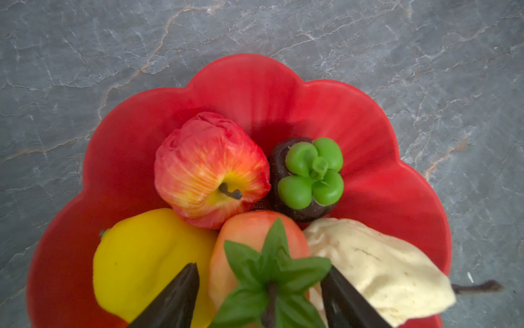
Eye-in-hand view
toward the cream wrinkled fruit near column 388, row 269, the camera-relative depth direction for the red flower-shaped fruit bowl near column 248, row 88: closer
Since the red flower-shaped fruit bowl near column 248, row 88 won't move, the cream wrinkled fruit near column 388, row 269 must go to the left in the image to meet it.
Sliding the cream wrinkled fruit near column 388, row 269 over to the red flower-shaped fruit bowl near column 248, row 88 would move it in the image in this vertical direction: up.
